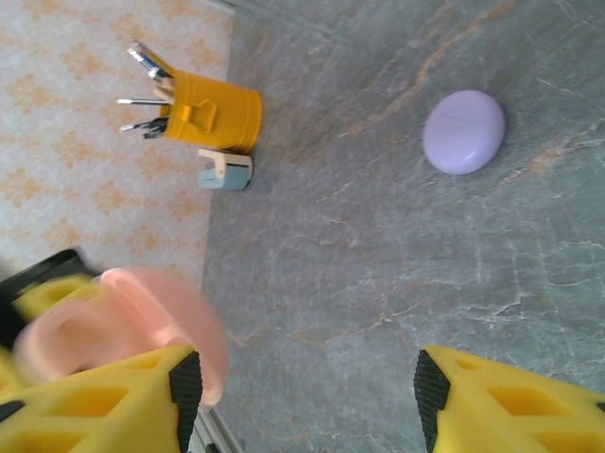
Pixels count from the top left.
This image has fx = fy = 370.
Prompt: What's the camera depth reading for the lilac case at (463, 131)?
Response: About 8.2 inches.

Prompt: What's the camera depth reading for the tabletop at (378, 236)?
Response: About 11.4 inches.

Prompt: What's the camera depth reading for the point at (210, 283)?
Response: About 24.4 inches.

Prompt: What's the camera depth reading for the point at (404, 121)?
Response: About 10.9 inches.

